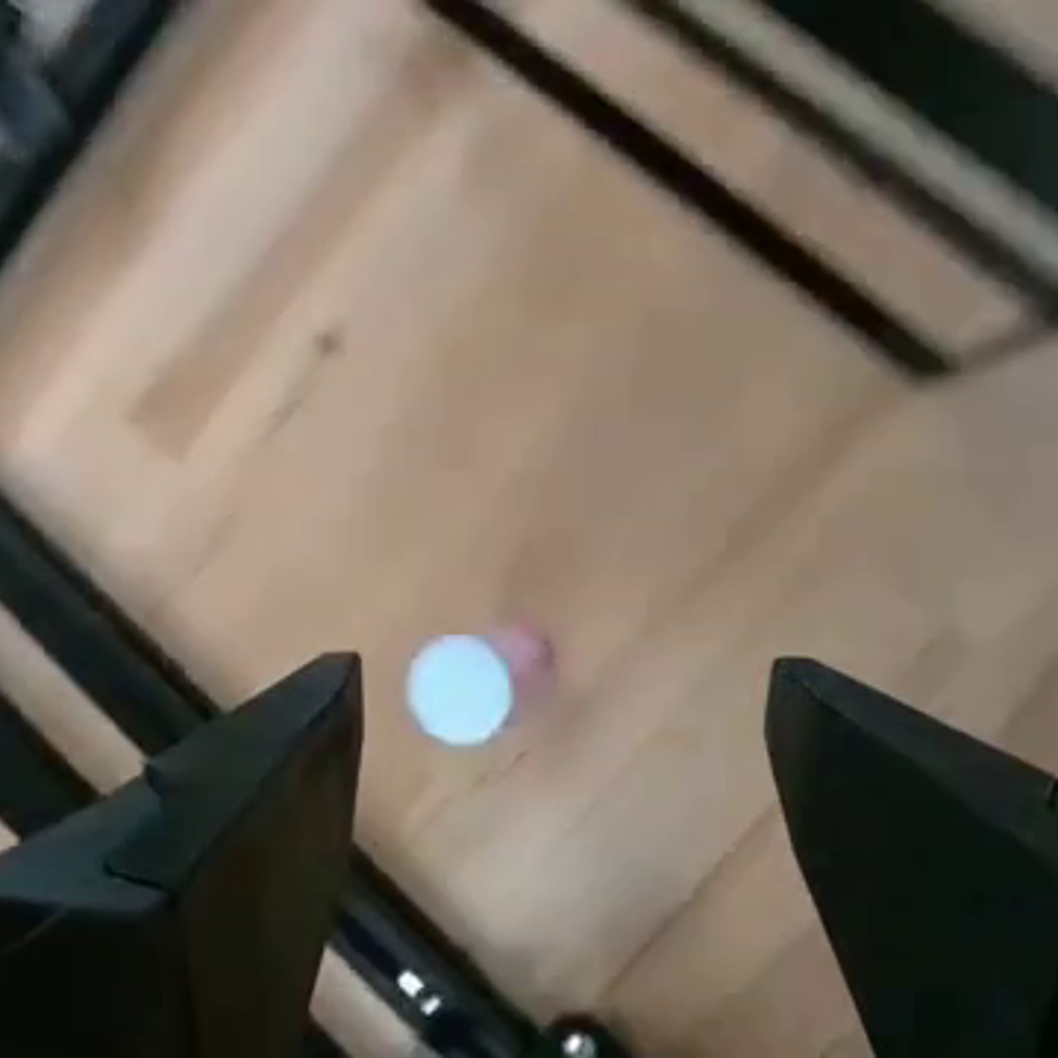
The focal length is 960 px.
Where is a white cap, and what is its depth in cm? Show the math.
Position in the image: (462, 686)
Edge pixels: (459, 636), (459, 745)
Size in the image = 745 − 636 = 109 px
True size ≈ 2.7 cm
Distance from the camera = focal length × true size / size in the image = 960 × 2.7 / 109 = 23.8 cm
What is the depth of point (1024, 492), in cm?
26.1
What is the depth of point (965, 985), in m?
0.070
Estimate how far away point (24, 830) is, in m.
0.322
